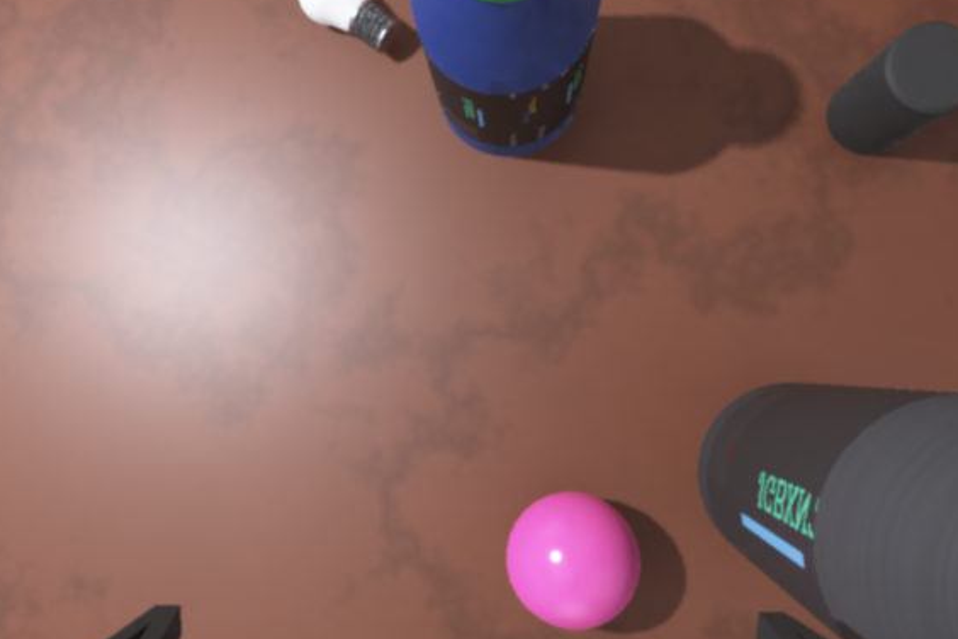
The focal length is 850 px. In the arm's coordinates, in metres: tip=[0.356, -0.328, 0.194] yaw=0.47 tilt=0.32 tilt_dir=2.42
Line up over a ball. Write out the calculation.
Ball: at (573, 559)
Spot straight below the gripper: (494, 496)
Error right in the image: about 0.025 m
Error up in the image: about -0.011 m
Image right, in the arm's axes = (cos(yaw), sin(yaw)) = (cos(0.47), sin(0.47)) = (0.892, 0.453)
Image up, in the arm's axes = (-sin(yaw), cos(yaw)) = (-0.453, 0.892)
Move = error right * image right + error up * image up = 0.025 * (0.892, 0.453) + (-0.011) * (-0.453, 0.892) = (0.027, 0.002) m
Goal = tip + move = (0.356, -0.328) + (0.027, 0.002) = (0.383, -0.326) m
Length of the move = sqrt(0.027^2 + 0.002^2) = 0.027 m
Already lined up (within 0.02 m)? 0.027 >= 0.02, so no
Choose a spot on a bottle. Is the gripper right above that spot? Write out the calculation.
Bottle: at (855, 517)
Spot straight below the gripper: (494, 496)
Error right in the image: about 0.072 m
Error up in the image: about 0.020 m (measured in the arm's xy plane; from this camera angle, the point appears below the landing spot)
Image right, in the arm's axes = (cos(yaw), sin(yaw)) = (cos(0.47), sin(0.47)) = (0.892, 0.453)
Image up, in the arm's axes = (-sin(yaw), cos(yaw)) = (-0.453, 0.892)
Move = error right * image right + error up * image up = 0.072 * (0.892, 0.453) + 0.020 * (-0.453, 0.892) = (0.055, 0.050) m
Goal = tip + move = (0.356, -0.328) + (0.055, 0.050) = (0.411, -0.278) m
Length of the move = sqrt(0.055^2 + 0.050^2) = 0.074 m
Lined up (within 0.02 m)? 0.074 >= 0.02, so no
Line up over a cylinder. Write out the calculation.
Cylinder: at (901, 89)
Spot straight below the gripper: (494, 496)
Error right in the image: about 0.118 m
Error up in the image: about 0.129 m
Image right, in the arm's axes = (cos(yaw), sin(yaw)) = (cos(0.47), sin(0.47)) = (0.892, 0.453)
Image up, in the arm's axes = (-sin(yaw), cos(yaw)) = (-0.453, 0.892)
Move = error right * image right + error up * image up = 0.118 * (0.892, 0.453) + 0.129 * (-0.453, 0.892) = (0.047, 0.169) m
Goal = tip + move = (0.356, -0.328) + (0.047, 0.169) = (0.403, -0.159) m
Length of the move = sqrt(0.047^2 + 0.169^2) = 0.175 m
Already lined up (within 0.02 m)? 0.175 >= 0.02, so no
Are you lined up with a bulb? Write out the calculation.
Bulb: at (345, 5)
Spot straight below the gripper: (494, 496)
Error right in the image: about -0.054 m
Error up in the image: about 0.174 m
Image right, in the arm's axes = (cos(yaw), sin(yaw)) = (cos(0.47), sin(0.47)) = (0.892, 0.453)
Image up, in the arm's axes = (-sin(yaw), cos(yaw)) = (-0.453, 0.892)
Move = error right * image right + error up * image up = -0.054 * (0.892, 0.453) + 0.174 * (-0.453, 0.892) = (-0.127, 0.131) m
Goal = tip + move = (0.356, -0.328) + (-0.127, 0.131) = (0.229, -0.197) m
Length of the move = sqrt((-0.127)^2 + 0.131^2) = 0.182 m
Lined up (within 0.02 m)? 0.182 >= 0.02, so no
